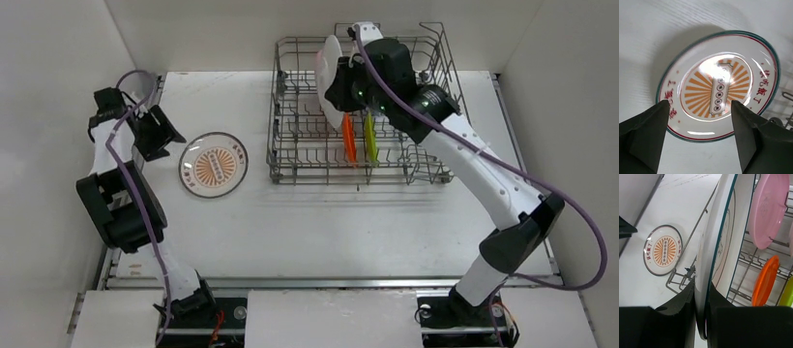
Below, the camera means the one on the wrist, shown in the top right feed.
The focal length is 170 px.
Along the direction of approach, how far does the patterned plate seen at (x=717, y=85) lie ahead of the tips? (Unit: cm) 7.8 centimeters.
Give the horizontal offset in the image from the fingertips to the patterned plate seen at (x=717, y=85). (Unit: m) Right by 0.024 meters.
